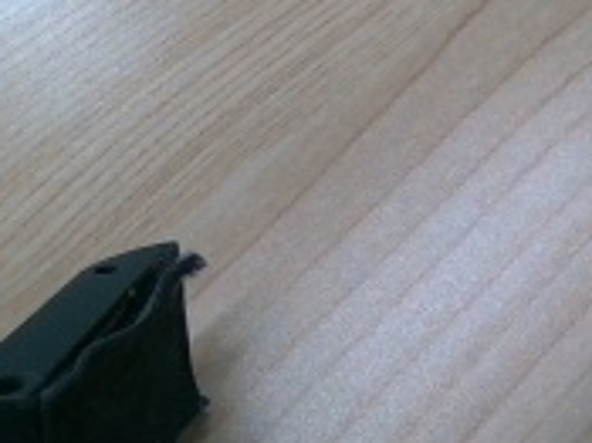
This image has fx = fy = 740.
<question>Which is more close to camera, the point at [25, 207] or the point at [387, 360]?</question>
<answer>point at [387, 360]</answer>
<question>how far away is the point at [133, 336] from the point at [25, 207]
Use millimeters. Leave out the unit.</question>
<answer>56</answer>
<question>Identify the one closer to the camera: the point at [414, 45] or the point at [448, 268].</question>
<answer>point at [448, 268]</answer>
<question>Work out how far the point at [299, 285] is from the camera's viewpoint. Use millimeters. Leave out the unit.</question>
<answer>110</answer>
